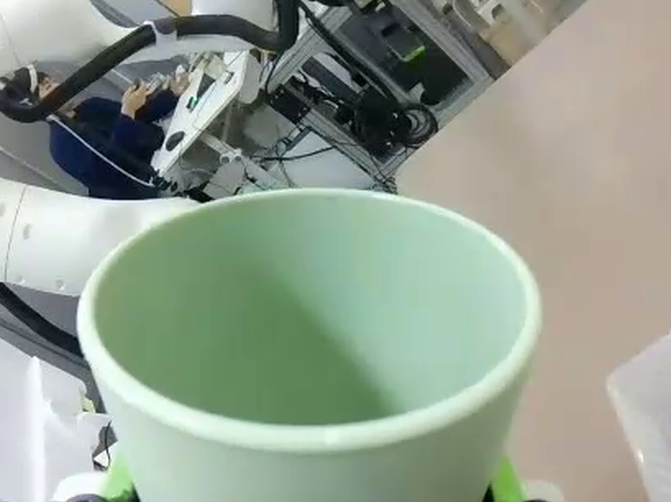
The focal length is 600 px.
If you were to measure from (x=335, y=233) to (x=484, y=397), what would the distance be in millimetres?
58

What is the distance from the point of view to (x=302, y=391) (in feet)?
0.459

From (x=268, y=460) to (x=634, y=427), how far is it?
0.952ft

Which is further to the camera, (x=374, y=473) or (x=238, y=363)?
(x=238, y=363)

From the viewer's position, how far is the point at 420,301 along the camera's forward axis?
122mm

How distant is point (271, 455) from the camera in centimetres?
6.8

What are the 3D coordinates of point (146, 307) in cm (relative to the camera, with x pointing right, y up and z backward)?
(-3.5, -1.1, -10.8)

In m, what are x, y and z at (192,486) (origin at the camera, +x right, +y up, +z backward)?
(-0.019, -0.032, -0.076)

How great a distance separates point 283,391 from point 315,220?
4.4 centimetres

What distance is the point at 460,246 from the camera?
0.110m

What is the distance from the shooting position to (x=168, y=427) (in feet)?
0.231

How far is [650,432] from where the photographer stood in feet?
0.957

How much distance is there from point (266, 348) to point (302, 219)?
3.2 cm

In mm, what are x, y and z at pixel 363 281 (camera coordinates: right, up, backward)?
(6, -6, -127)

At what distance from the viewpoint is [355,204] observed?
0.392 ft

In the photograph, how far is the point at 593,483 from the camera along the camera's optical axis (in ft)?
1.013

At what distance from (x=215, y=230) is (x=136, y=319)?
24 mm

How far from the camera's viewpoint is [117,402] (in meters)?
0.077

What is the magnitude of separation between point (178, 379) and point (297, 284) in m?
0.033
